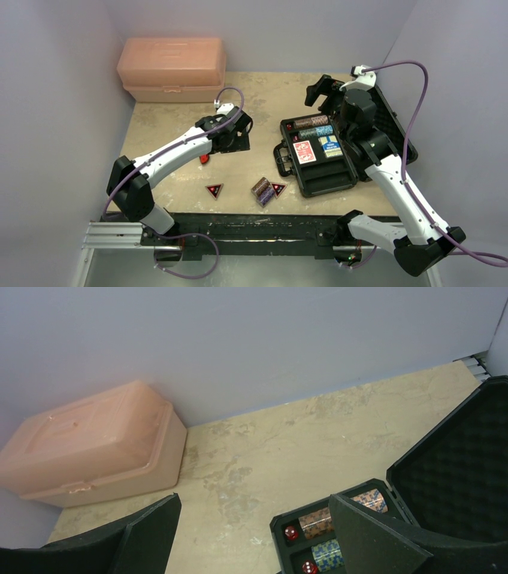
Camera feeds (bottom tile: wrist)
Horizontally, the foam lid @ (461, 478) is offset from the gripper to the right.
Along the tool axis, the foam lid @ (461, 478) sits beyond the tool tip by 12.8 centimetres.
